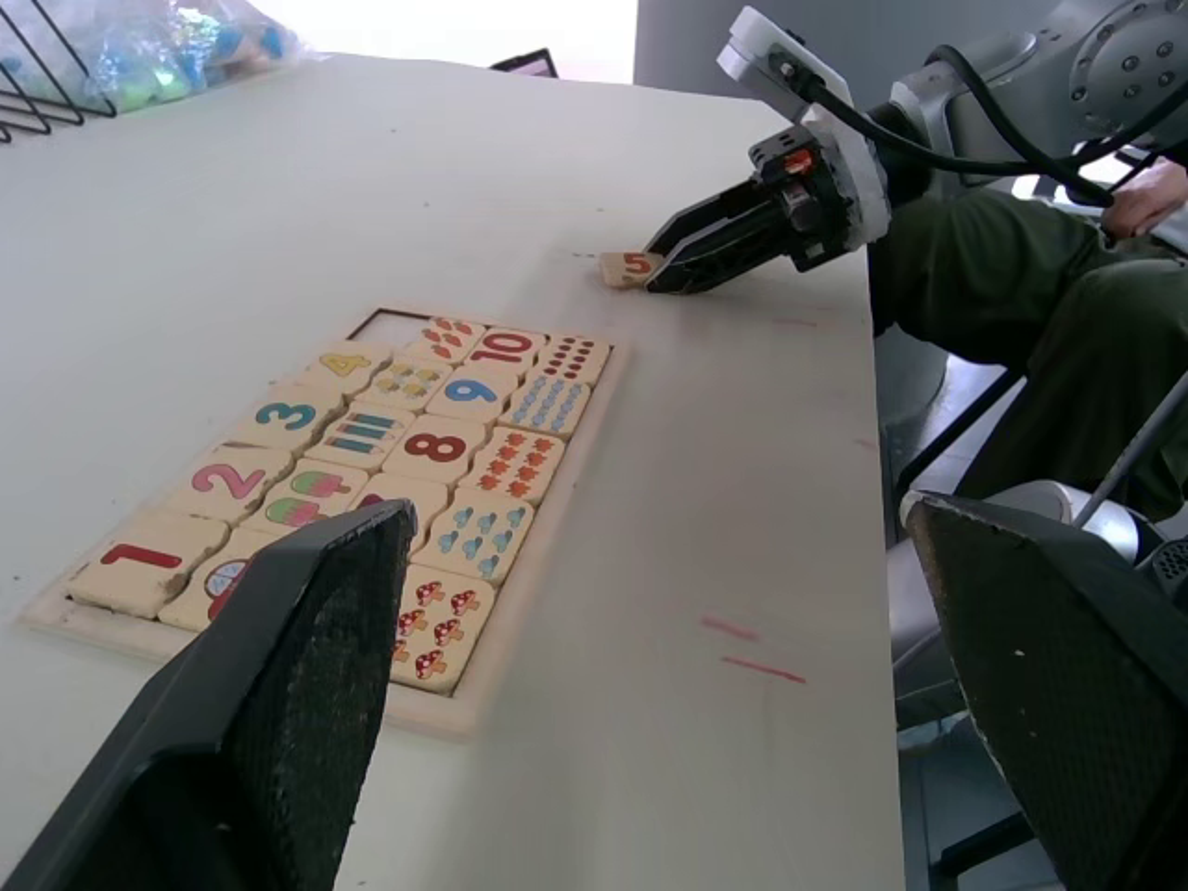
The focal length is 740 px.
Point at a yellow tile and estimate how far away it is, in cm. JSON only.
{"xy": [216, 576], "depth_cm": 20.2}
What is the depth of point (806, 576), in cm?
22.4
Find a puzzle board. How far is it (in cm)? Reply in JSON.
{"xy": [468, 418], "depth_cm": 27.2}
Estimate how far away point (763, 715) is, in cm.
18.4
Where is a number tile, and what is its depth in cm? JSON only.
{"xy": [290, 418], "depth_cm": 26.5}
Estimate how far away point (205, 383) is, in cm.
28.4
